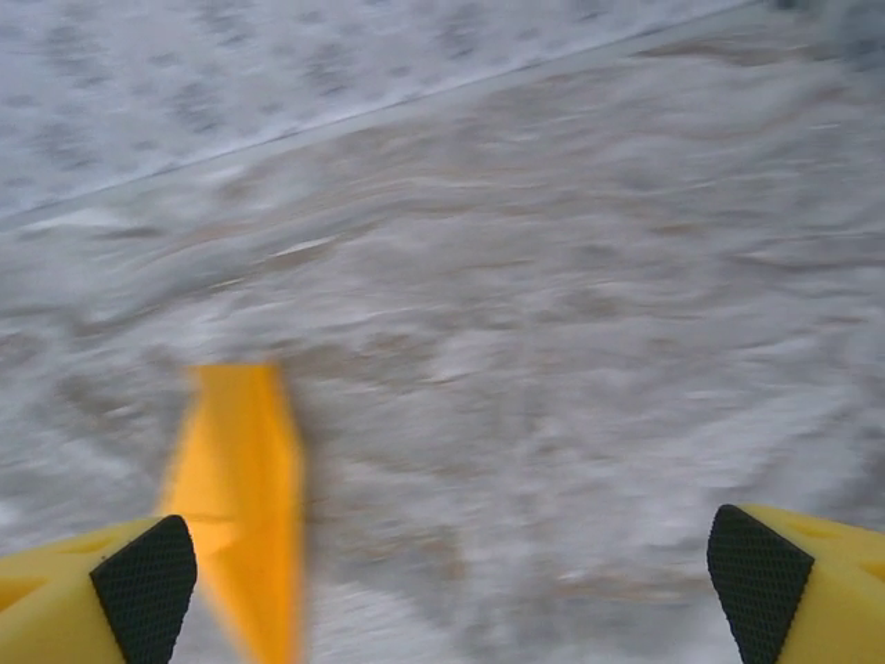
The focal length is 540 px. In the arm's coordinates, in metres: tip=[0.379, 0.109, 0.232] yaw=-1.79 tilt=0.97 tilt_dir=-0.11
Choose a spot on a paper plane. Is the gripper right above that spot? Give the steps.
Paper plane: at (245, 483)
Going straight down, the gripper lands at: (516, 605)
Error right in the image ≈ -0.149 m
Error up in the image ≈ 0.064 m
Image right, in the arm's axes = (cos(yaw), sin(yaw)) = (cos(-1.79), sin(-1.79)) = (-0.217, -0.976)
Image up, in the arm's axes = (-sin(yaw), cos(yaw)) = (0.976, -0.217)
Move = error right * image right + error up * image up = -0.149 * (-0.217, -0.976) + 0.064 * (0.976, -0.217) = (0.095, 0.132) m
Target = tip + move = (0.379, 0.109) + (0.095, 0.132) = (0.474, 0.241) m
Length of the move = sqrt(0.095^2 + 0.132^2) = 0.163 m
Lined up (within 0.02 m)? 0.163 >= 0.02, so no
